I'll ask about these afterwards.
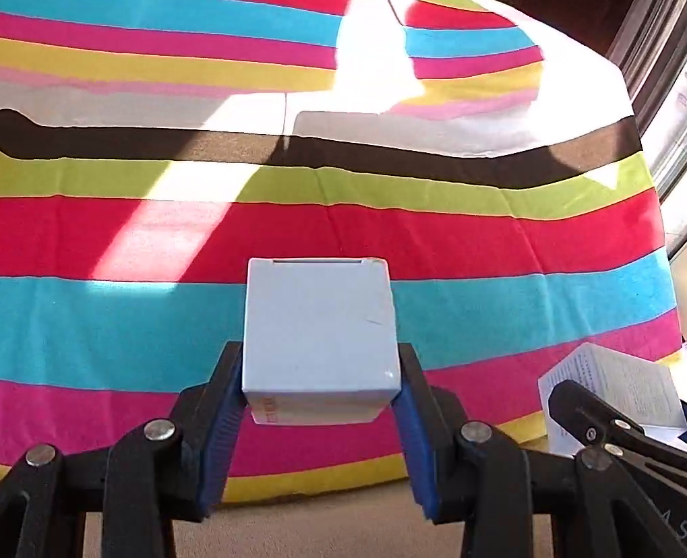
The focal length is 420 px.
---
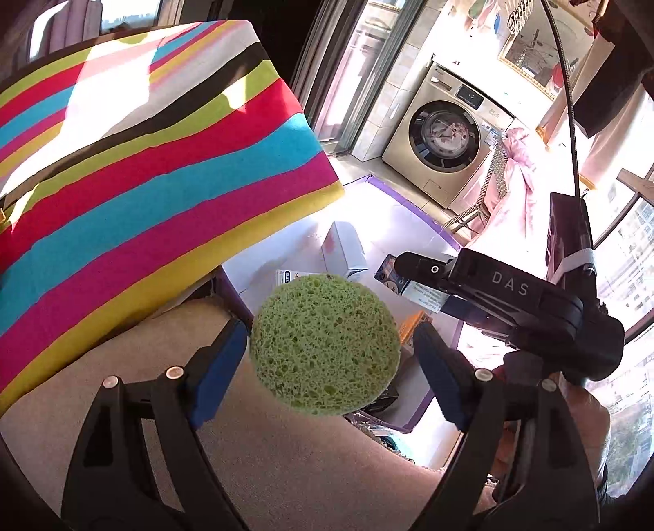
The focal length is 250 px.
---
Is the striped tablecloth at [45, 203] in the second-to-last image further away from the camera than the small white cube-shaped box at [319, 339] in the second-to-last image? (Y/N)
Y.
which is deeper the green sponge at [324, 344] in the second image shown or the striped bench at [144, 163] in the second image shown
The striped bench.
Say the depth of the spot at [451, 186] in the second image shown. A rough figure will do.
146 centimeters.
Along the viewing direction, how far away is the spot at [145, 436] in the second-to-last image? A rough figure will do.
8 centimeters.
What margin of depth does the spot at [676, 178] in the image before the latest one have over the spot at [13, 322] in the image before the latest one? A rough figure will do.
102 centimeters.
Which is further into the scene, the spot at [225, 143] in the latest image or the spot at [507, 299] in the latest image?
The spot at [225, 143] in the latest image.
